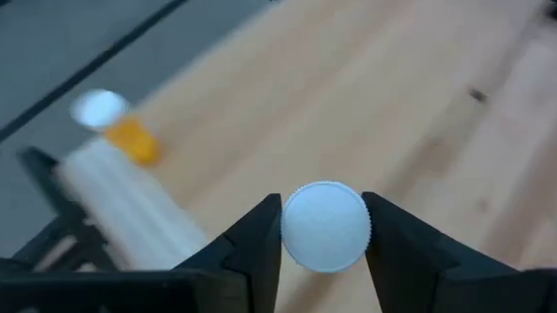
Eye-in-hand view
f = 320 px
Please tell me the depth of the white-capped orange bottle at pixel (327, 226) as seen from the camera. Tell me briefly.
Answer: It's roughly 0.090 m from the lens.
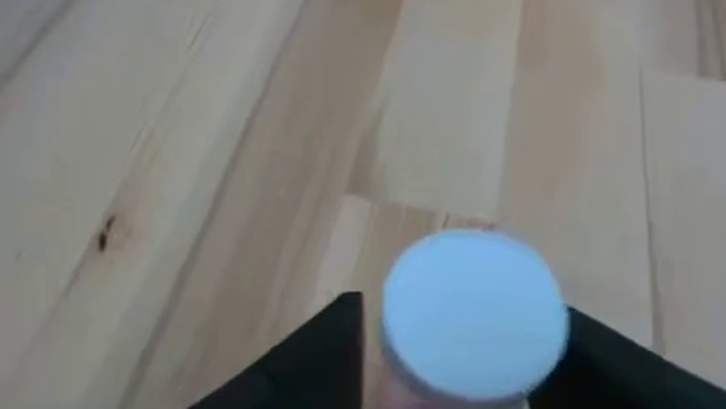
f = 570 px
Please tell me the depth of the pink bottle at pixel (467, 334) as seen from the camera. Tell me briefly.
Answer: It's roughly 0.076 m from the lens.
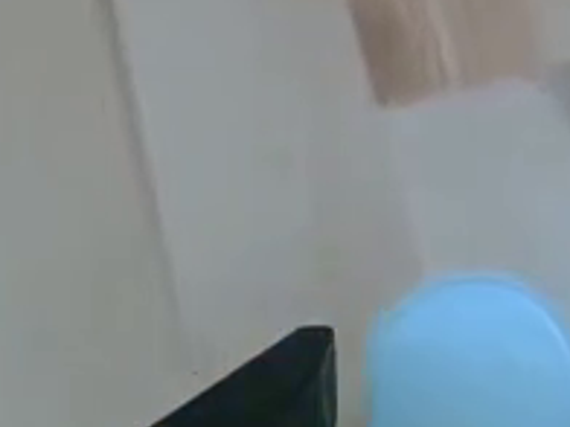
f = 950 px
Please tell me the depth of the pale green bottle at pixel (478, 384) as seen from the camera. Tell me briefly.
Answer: It's roughly 0.099 m from the lens.
